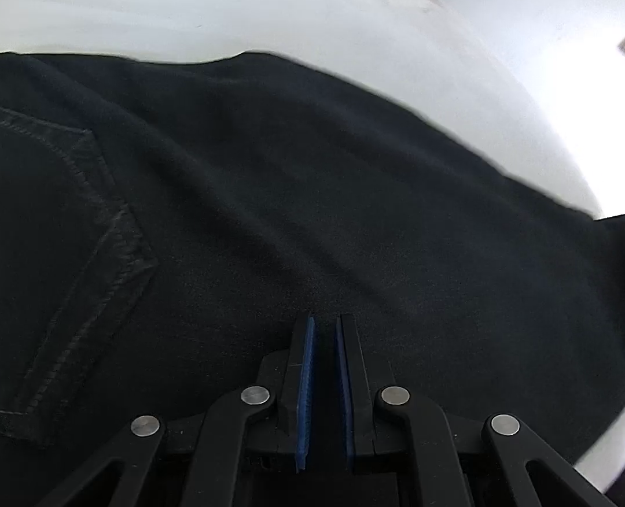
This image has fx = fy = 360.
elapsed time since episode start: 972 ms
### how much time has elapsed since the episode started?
972 ms have elapsed since the episode started.

### Estimate the distance between the camera and the pants seen at <275, 221>.
About 14.1 cm.

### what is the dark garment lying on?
It's lying on a white surface.

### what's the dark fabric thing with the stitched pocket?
A pair of dark pants

### What's the camera depth reading for pixel <360, 182>?
Maybe 17.1 cm.

### whats closer to the camera pixel <412, 335> or pixel <448, 194>
Should be pixel <412, 335>.

### distance camera pixel <524, 16>
141.3 cm or so.

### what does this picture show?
A robot gripper with two blue-lined fingers is positioned over dark pants lying on a white surface.

